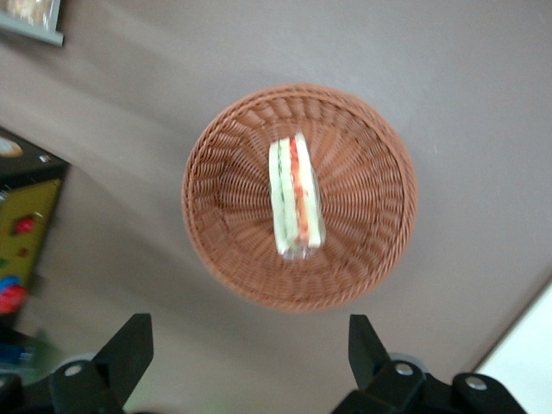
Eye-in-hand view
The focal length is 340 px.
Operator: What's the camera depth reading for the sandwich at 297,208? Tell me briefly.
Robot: Depth: 36.5 centimeters.
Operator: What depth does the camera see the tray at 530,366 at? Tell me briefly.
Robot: 50.9 centimeters from the camera.
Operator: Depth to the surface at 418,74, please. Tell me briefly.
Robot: Somewhere near 41.4 centimeters.
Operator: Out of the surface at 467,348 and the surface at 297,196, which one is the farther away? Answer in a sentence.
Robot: The surface at 467,348 is the farther one.
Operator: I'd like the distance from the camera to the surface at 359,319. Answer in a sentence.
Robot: I'd say 13.7 centimeters.
